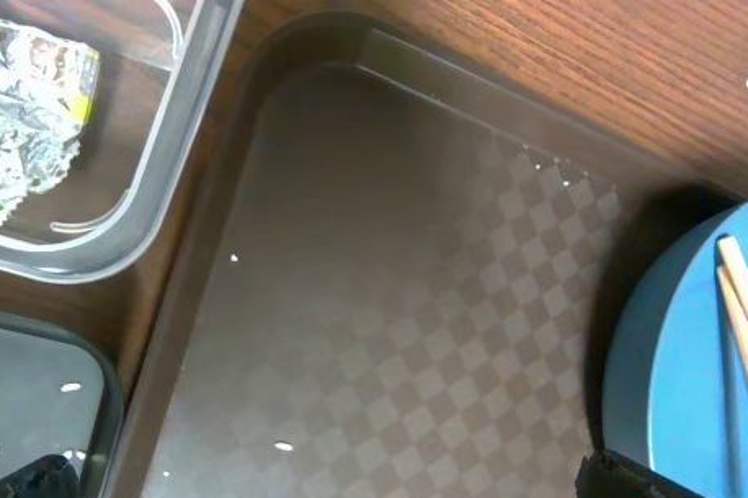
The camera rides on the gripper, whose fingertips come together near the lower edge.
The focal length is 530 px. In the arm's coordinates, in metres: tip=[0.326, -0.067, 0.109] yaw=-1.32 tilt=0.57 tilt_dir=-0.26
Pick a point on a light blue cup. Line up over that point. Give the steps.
Light blue cup: at (681, 425)
Going straight down, the gripper lands at: (231, 392)
Error right in the image ≈ 0.224 m
Error up in the image ≈ -0.023 m
Image right, in the arm's axes = (cos(yaw), sin(yaw)) = (cos(-1.32), sin(-1.32)) = (0.248, -0.969)
Image up, in the arm's axes = (-sin(yaw), cos(yaw)) = (0.969, 0.248)
Move = error right × image right + error up × image up = 0.224 × (0.248, -0.969) + (-0.023) × (0.969, 0.248) = (0.033, -0.223) m
Goal = tip + move = (0.326, -0.067) + (0.033, -0.223) = (0.359, -0.290) m
Length of the move = √(0.033² + (-0.223)²) = 0.225 m
Lined up already (within 0.02 m)? 0.225 ≥ 0.02, so no
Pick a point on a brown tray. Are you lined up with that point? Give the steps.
Brown tray: at (430, 227)
Going straight down, the gripper lands at: (231, 392)
Error right in the image ≈ 0.084 m
Error up in the image ≈ 0.068 m
Image right, in the arm's axes = (cos(yaw), sin(yaw)) = (cos(-1.32), sin(-1.32)) = (0.248, -0.969)
Image up, in the arm's axes = (-sin(yaw), cos(yaw)) = (0.969, 0.248)
Move = error right × image right + error up × image up = 0.084 × (0.248, -0.969) + 0.068 × (0.969, 0.248) = (0.087, -0.065) m
Goal = tip + move = (0.326, -0.067) + (0.087, -0.065) = (0.413, -0.132) m
Length of the move = √(0.087² + (-0.065)²) = 0.109 m
Lined up (within 0.02 m)? 0.109 ≥ 0.02, so no
